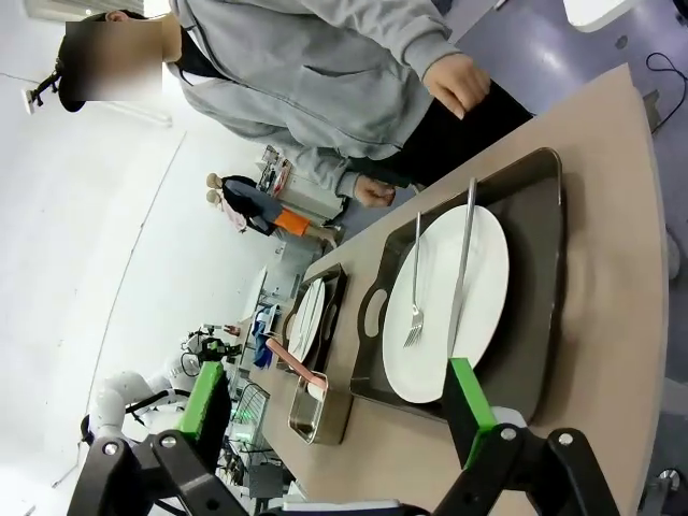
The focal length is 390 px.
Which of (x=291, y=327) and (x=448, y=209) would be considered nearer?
(x=448, y=209)

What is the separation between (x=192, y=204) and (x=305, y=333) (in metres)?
4.224

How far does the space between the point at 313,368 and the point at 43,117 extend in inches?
213.77

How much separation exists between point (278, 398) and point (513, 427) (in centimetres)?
112.4

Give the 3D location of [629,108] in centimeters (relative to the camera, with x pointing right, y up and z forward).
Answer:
(28.2, 15.6, 29.1)

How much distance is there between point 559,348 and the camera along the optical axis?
0.307 m

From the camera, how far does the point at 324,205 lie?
4.557 metres

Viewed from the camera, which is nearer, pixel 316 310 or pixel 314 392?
pixel 314 392

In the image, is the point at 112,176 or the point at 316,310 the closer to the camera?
the point at 316,310

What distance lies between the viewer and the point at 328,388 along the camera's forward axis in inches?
24.90

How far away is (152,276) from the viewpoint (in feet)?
15.062

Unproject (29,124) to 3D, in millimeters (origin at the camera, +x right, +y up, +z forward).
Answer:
(-4257, 1904, 3744)

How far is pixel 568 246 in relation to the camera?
1.101ft

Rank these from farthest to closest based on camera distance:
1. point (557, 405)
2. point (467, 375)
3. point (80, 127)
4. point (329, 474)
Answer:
point (80, 127) → point (329, 474) → point (557, 405) → point (467, 375)

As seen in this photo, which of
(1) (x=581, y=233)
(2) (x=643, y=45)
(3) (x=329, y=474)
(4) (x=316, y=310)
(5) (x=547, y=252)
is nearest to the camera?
(1) (x=581, y=233)

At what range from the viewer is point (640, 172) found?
268mm

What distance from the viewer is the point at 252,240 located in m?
5.089

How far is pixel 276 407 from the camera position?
3.624ft

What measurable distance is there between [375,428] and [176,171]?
4.841 meters

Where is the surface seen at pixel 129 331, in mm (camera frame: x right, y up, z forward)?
(-2828, -865, 4520)

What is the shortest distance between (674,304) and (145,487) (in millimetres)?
1265

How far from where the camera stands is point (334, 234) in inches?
175.89

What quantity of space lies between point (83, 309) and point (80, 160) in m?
1.904
